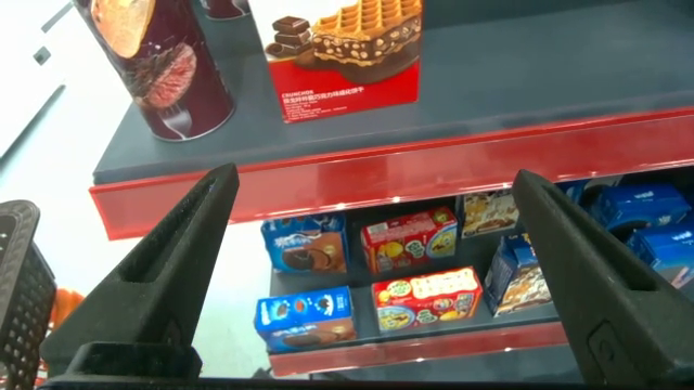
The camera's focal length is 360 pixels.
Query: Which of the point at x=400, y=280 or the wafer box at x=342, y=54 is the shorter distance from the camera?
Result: The wafer box at x=342, y=54.
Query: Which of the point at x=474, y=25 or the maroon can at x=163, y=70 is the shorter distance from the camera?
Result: The maroon can at x=163, y=70.
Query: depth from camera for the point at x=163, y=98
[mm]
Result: 231 millimetres.
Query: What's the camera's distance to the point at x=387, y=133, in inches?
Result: 9.2 inches.
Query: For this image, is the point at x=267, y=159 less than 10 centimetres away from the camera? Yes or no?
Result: No.
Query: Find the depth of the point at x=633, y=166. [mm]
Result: 238 millimetres.
